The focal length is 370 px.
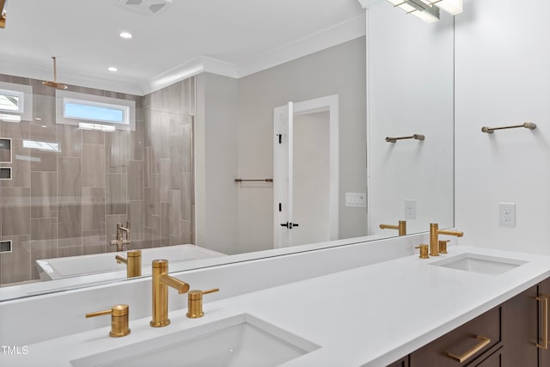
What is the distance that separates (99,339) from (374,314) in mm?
740

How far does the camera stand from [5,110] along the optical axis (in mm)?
823

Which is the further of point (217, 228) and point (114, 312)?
point (217, 228)

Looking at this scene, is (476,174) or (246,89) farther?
(476,174)

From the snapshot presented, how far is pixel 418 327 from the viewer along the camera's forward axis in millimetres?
982

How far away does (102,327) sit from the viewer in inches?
38.4

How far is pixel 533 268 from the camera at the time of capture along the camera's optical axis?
5.25 feet

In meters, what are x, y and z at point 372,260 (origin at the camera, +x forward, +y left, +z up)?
(1.77, -0.46, -0.37)

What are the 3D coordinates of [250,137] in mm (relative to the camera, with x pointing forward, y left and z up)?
(1252, 82, 152)

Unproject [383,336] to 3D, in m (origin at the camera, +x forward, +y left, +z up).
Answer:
(0.93, -0.27, -0.38)

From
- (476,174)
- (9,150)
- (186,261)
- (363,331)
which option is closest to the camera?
(9,150)

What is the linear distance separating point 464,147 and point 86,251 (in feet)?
6.51

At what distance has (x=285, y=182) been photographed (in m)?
1.36

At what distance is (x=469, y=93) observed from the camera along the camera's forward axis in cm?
210

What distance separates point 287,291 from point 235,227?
1.01 feet

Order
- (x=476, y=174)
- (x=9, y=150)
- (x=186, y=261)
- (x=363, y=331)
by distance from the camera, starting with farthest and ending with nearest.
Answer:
1. (x=476, y=174)
2. (x=186, y=261)
3. (x=363, y=331)
4. (x=9, y=150)

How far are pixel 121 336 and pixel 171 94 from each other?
0.66 metres

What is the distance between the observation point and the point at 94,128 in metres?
0.95

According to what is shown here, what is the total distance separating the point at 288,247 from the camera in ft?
4.73

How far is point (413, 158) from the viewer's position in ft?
7.04

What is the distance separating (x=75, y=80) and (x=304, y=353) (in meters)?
0.88

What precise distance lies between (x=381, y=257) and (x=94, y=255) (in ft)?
4.24
